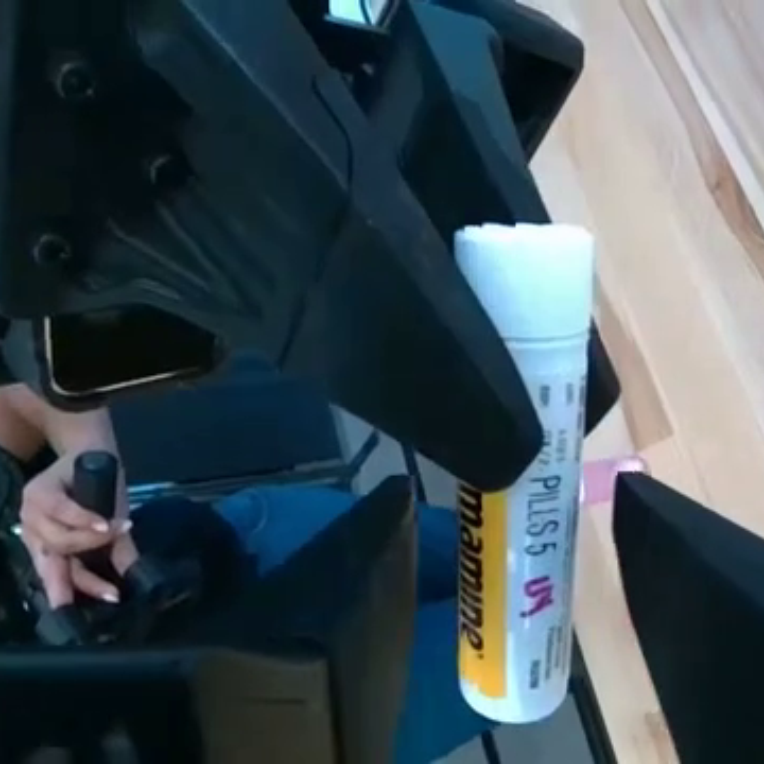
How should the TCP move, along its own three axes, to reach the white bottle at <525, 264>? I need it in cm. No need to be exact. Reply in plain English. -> 0 centimeters left, 4 centimeters up and 1 centimeter back to get there.
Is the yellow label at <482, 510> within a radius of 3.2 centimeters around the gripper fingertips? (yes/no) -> Yes.
